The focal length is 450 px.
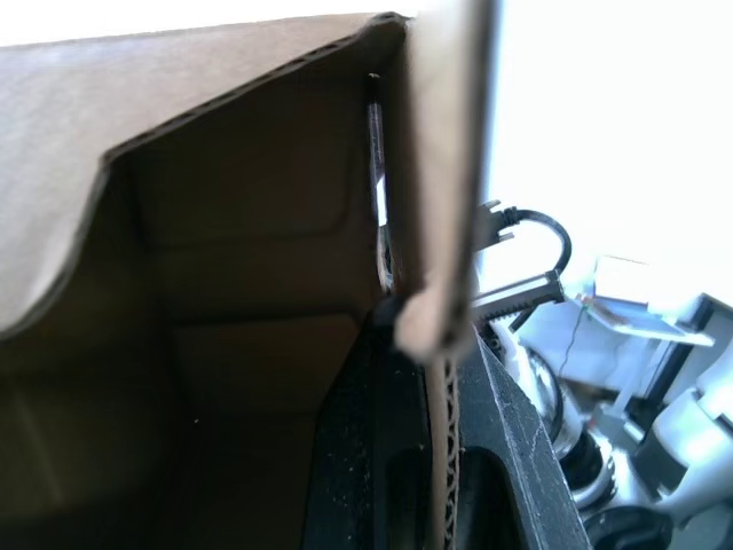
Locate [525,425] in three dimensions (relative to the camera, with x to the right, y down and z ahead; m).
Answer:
(0.023, 0.023, 0.067)

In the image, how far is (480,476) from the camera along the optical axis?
0.06 m

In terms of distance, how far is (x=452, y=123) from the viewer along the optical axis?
6.3 centimetres

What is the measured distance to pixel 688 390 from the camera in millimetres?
328

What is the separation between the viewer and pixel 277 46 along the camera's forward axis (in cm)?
5.4

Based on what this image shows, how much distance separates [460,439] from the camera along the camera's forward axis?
62mm

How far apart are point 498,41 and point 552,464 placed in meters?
0.06

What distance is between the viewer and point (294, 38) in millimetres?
55

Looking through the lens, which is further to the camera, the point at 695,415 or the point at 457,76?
the point at 695,415

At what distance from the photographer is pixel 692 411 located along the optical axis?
313mm

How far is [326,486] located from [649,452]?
0.36 metres

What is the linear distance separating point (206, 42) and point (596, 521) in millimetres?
367

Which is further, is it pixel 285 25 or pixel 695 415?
pixel 695 415

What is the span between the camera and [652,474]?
1.058 ft

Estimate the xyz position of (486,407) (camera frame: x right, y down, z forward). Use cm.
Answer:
(1.7, 2.0, 6.6)

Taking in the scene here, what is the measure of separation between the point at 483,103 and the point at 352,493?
0.177 feet

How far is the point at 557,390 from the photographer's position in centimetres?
29.5

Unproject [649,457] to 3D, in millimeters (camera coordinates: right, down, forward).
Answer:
(208, 137, 328)

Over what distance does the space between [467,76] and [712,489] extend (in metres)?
0.36

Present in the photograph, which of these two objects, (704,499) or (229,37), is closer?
(229,37)

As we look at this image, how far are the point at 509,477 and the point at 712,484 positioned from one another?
1.110ft
